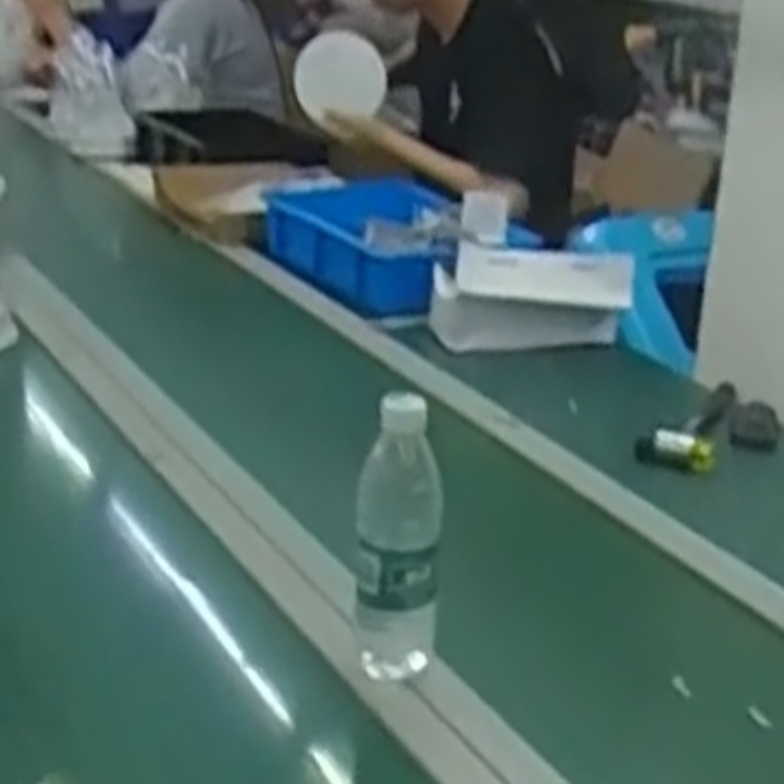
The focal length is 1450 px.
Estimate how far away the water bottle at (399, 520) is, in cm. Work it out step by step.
Edge pixels: (401, 391), (395, 683)
Real size ≈ 22.8 cm
Size in pixels = √((401 - 395)² + (683 - 391)²) = 292 px
Distance = focal length × real size / size in pixels = 1450 × 22.8 / 292 = 113.2 cm
